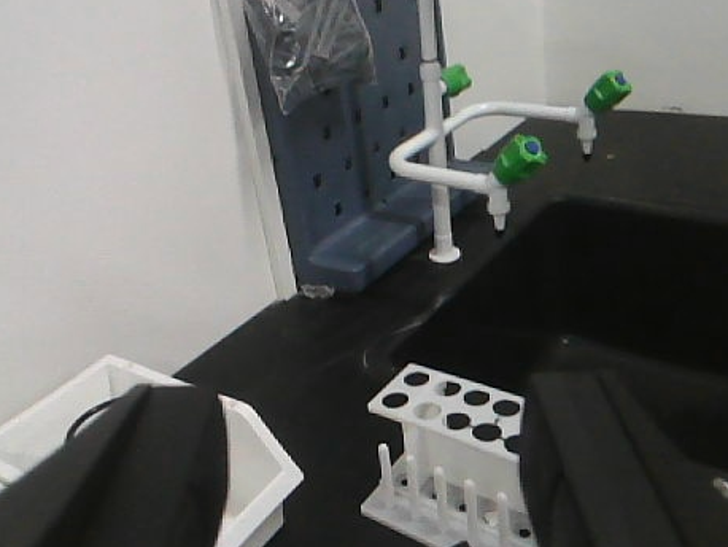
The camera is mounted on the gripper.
### Find the depth of the white bin at (256, 476). Round it.
The range from the camera to the white bin at (256, 476) is 70 cm.

### Find the depth of the black sink at (676, 294). Round it.
The range from the camera to the black sink at (676, 294) is 115 cm.

### Find the depth of the white rack at (452, 455). Round it.
The range from the camera to the white rack at (452, 455) is 65 cm.

### Find the depth of pixel (431, 266). Round it.
The range from the camera to pixel (431, 266) is 108 cm.

### Find the depth of pixel (647, 32). Round it.
The range from the camera to pixel (647, 32) is 147 cm.

### Find the depth of pixel (156, 59). Round it.
The range from the camera to pixel (156, 59) is 84 cm.

